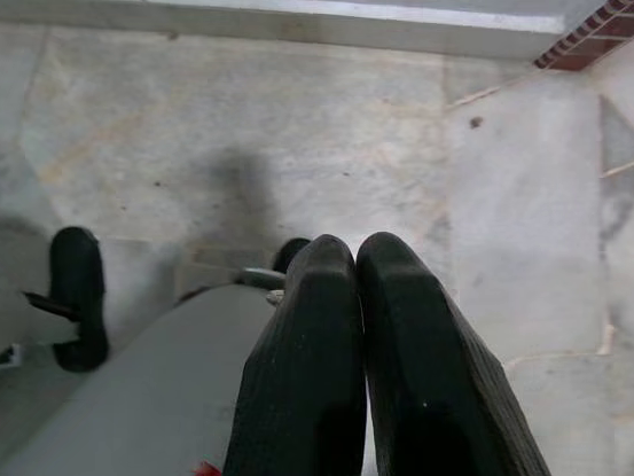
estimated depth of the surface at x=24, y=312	453 millimeters.
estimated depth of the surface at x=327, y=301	70 millimeters.
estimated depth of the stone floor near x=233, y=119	656 millimeters.
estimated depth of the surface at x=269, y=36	637 millimeters.
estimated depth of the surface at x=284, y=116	655 millimeters.
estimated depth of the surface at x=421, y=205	661 millimeters.
